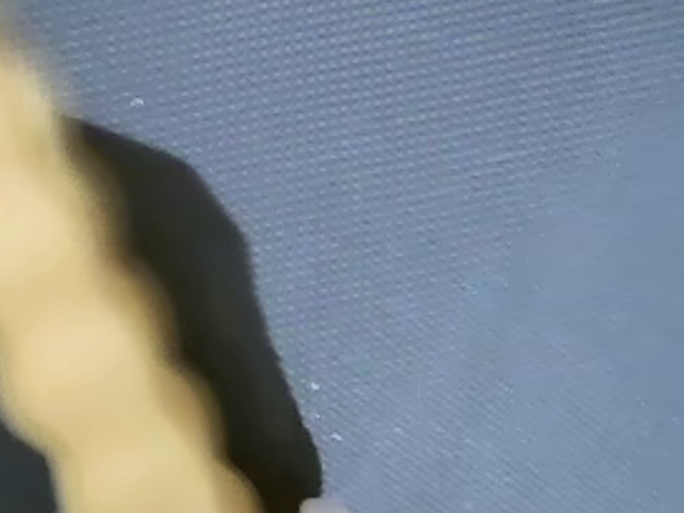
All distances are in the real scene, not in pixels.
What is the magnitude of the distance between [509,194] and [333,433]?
46 mm

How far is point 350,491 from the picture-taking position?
0.140 m

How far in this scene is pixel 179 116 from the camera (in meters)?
0.123

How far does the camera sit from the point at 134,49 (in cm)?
12.0

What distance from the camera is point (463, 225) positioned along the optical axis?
14.0 centimetres

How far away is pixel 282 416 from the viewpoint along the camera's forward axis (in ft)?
0.441

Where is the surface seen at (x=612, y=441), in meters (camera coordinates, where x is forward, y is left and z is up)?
(0.153, -0.042, -0.029)

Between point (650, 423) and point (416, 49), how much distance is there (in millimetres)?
72

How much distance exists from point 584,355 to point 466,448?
2.4 cm

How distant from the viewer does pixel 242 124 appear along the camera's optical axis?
12.6 cm

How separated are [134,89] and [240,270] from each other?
0.101 feet

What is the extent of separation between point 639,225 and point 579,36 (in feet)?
0.102

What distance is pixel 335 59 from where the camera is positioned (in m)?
0.130

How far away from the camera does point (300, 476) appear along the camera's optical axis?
13.6 cm

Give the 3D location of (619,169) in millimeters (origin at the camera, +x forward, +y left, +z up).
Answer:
(148, -42, 14)

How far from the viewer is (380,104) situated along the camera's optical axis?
133 millimetres

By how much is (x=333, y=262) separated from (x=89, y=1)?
52 millimetres

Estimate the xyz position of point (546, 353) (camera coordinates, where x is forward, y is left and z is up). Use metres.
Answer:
(0.147, -0.031, -0.015)
